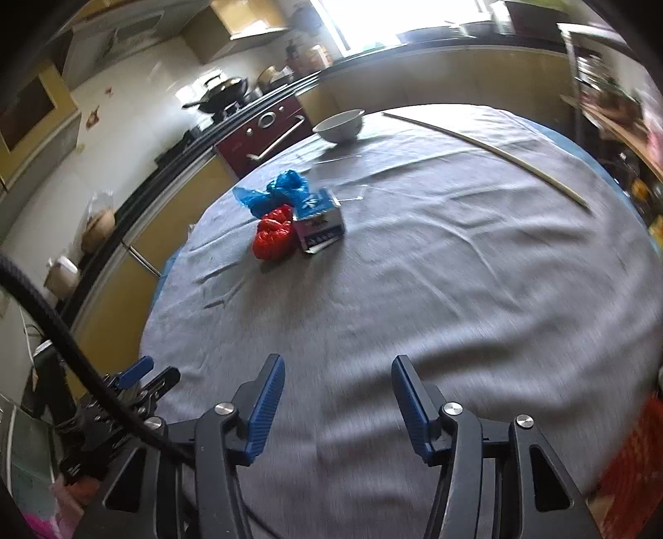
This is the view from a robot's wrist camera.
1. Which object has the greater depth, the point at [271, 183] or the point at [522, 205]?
the point at [271, 183]
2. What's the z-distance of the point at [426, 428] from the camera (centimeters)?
7 centimetres
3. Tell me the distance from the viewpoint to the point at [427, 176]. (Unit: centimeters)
31 centimetres
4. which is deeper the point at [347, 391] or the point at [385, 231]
the point at [385, 231]
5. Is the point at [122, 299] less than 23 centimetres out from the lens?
no
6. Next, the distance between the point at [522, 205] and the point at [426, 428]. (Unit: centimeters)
27 centimetres
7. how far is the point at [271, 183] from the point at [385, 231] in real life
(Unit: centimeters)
19 centimetres
